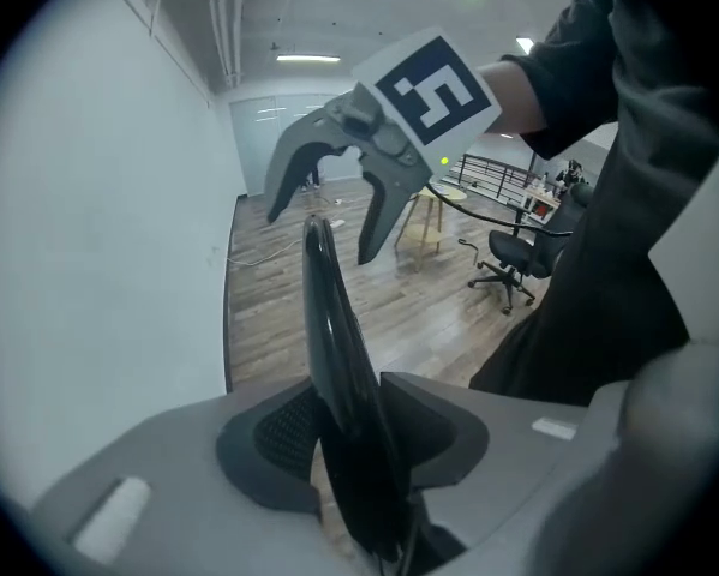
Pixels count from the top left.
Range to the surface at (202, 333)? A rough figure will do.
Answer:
About 75 cm.
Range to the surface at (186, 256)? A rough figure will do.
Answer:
About 79 cm.
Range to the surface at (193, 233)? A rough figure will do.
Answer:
About 95 cm.
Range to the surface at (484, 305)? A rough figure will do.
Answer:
About 129 cm.
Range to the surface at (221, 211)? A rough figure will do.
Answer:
About 180 cm.
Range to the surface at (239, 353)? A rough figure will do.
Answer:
About 98 cm.
